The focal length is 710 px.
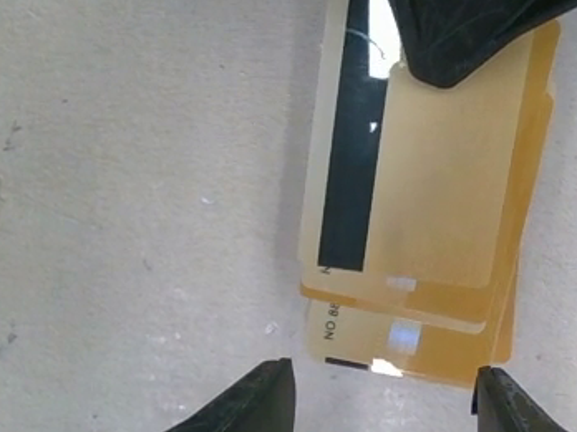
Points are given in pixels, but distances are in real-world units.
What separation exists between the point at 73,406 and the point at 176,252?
6.6cm

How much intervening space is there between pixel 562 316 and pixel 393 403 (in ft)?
0.207

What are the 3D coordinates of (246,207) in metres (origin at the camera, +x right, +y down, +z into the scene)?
(-0.012, -0.002, 0.231)

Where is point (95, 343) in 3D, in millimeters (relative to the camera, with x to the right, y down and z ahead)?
(-62, 43, 247)

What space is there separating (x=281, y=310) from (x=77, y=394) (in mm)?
76

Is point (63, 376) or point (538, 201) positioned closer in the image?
point (538, 201)

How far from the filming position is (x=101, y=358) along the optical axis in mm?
248

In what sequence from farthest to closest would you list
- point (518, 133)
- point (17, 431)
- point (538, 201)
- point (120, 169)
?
point (17, 431) → point (120, 169) → point (538, 201) → point (518, 133)

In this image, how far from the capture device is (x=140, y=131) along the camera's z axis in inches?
9.19

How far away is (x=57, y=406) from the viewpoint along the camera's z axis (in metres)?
0.253

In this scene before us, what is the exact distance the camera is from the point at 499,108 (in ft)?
0.604

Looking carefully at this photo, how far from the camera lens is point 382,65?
188mm

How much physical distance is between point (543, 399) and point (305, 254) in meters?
0.097

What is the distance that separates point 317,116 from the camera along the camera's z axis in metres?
0.193

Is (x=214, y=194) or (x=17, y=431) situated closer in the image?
(x=214, y=194)

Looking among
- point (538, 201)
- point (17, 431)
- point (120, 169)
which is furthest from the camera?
point (17, 431)

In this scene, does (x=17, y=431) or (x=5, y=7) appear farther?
(x=17, y=431)

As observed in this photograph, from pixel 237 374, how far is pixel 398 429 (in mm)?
57

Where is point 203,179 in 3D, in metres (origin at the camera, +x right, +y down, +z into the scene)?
(-0.025, -0.011, 0.232)

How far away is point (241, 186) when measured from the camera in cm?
23.1

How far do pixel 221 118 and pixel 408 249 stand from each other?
74 millimetres

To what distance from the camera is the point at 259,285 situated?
0.235 m

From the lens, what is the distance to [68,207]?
0.791 feet
